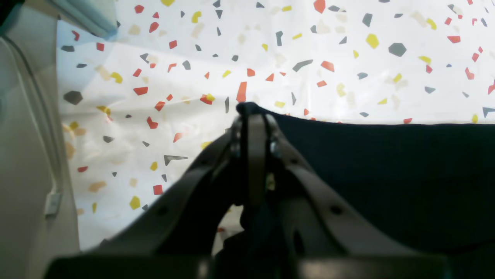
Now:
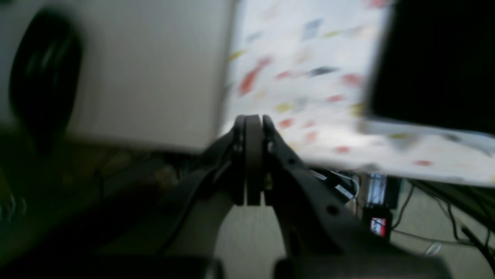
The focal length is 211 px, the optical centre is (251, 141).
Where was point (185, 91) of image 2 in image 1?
out of view
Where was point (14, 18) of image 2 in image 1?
out of view
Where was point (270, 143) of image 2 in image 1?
on the gripper
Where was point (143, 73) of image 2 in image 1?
out of view
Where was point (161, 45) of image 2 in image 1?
out of view
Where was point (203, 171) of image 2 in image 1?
on the gripper
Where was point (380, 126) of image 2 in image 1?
out of view
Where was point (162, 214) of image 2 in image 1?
on the gripper
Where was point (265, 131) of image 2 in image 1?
on the gripper
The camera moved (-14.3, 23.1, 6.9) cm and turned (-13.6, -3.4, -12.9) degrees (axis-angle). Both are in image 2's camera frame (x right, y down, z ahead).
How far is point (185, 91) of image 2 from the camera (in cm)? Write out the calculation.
Same point in image 1: out of view, so can't triangulate
Depth by eye ≈ 19.4 cm
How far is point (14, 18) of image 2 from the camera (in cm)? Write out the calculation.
Same point in image 1: out of view, so can't triangulate
Depth by eye ≈ 20.0 cm
